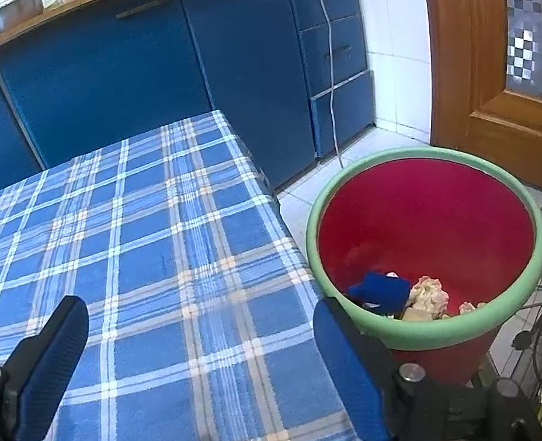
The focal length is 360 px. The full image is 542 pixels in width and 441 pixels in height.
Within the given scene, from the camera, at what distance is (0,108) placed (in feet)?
1.83

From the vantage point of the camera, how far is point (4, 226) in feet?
1.34

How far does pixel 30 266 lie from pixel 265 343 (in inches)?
11.08

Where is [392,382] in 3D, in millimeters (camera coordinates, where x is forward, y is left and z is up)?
(78, -31, -39)

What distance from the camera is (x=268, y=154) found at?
1156 millimetres

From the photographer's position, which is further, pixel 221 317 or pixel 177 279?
pixel 177 279

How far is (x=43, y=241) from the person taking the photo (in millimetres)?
361

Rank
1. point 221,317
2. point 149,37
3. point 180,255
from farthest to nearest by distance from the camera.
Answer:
point 149,37
point 180,255
point 221,317

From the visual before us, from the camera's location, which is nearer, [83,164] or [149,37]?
[83,164]

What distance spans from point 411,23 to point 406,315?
3.629 ft

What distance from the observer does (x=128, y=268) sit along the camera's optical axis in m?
0.31

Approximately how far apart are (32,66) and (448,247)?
82.3 cm

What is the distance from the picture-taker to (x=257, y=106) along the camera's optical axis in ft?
3.42

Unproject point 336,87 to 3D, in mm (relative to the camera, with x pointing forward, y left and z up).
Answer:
(1251, -254, 483)

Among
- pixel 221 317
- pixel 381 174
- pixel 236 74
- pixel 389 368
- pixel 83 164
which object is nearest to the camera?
pixel 389 368

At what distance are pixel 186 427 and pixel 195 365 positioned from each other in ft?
0.15

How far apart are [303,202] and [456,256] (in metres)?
0.80

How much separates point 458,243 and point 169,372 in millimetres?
398

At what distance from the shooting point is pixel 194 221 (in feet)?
1.12

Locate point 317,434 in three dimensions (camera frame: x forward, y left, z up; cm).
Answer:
(17.7, -3.1, -12.0)

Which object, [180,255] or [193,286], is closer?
[193,286]

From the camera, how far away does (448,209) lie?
0.42 metres

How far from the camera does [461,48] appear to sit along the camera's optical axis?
3.178 ft
